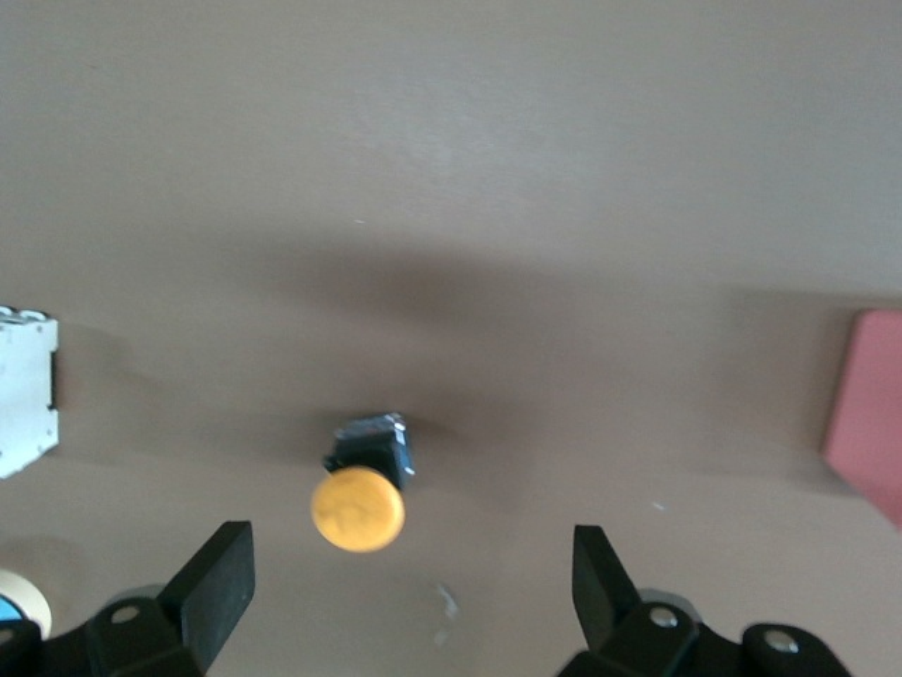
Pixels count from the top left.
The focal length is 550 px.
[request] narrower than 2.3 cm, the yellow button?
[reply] Nope.
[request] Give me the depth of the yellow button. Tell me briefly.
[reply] 23.3 cm from the camera.
